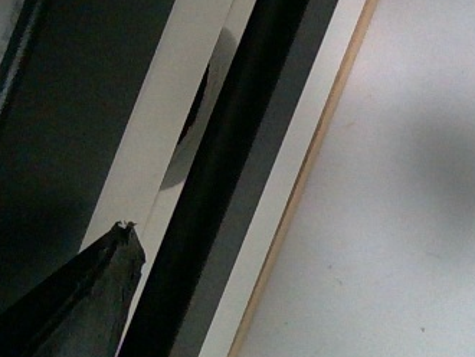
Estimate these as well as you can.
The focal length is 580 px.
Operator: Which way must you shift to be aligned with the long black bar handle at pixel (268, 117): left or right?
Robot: left
